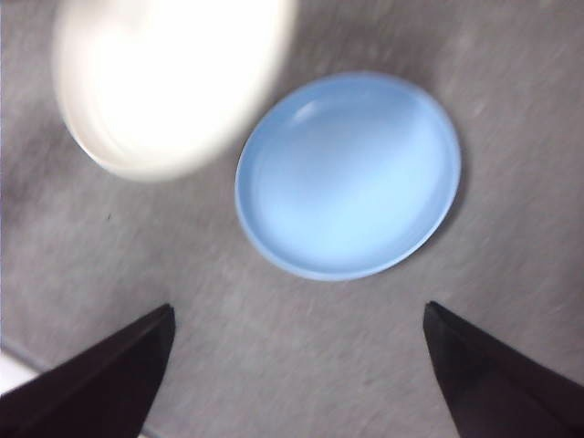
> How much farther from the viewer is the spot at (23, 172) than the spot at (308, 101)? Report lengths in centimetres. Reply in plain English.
The spot at (23, 172) is farther from the camera than the spot at (308, 101) by 8.1 cm.
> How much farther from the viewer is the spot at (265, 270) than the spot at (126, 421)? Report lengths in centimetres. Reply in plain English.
The spot at (265, 270) is farther from the camera than the spot at (126, 421) by 28.3 cm.
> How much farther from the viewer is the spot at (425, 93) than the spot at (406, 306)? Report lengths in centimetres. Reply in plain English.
The spot at (425, 93) is farther from the camera than the spot at (406, 306) by 7.4 cm.
